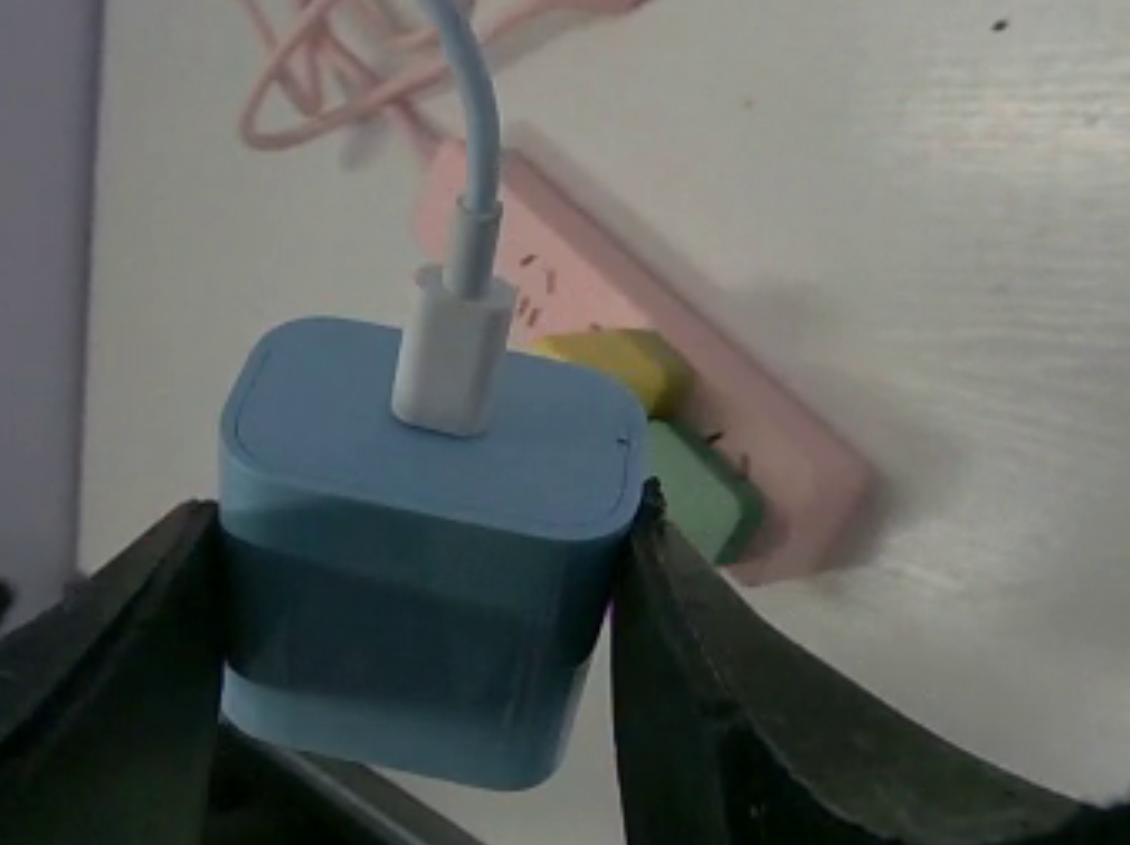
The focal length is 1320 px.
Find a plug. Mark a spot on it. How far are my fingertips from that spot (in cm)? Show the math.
Where the fingertips would meet: at (418, 532), depth ≈ 14.9 cm
Plug: at (410, 581), depth ≈ 13.2 cm
Ahead = object depth - fingertip depth = 13.2 - 14.9 = -1.7 cm
Right of the fingertips ≈ 0.0 cm
Down from the fingertips ≈ 0.3 cm
Total distance = √(ahead² + right² + down²) = √((-1.7)² + 0.0² + 0.3²) = 1.7 cm
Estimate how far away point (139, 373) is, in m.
0.751
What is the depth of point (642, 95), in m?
0.438
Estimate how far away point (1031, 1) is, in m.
0.331
